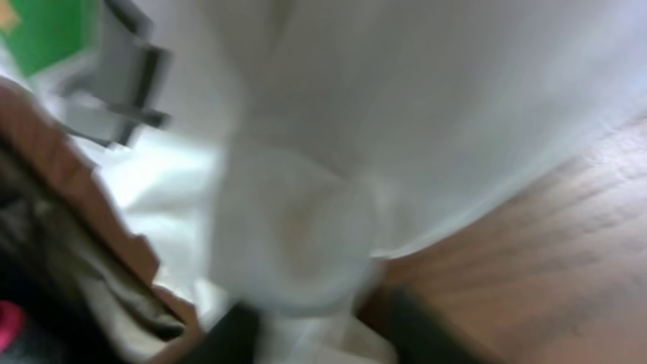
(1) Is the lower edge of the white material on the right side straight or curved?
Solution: It bends in a soft curve near the middle and then runs fairly straight up to the right.
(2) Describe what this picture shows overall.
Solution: A blurry close-up shows soft white material spread across the middle and top, with a brown surface showing at the lower right. At the upper left there is a green patch beside a grey and black object. Dark and brown items fill the lower left, with a bit of bright pink at the edge.
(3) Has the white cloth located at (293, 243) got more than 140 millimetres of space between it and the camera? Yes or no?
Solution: no
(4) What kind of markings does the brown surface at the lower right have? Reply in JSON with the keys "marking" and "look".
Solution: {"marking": "wood-like grain", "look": "blurry streaks of lighter and darker brown"}
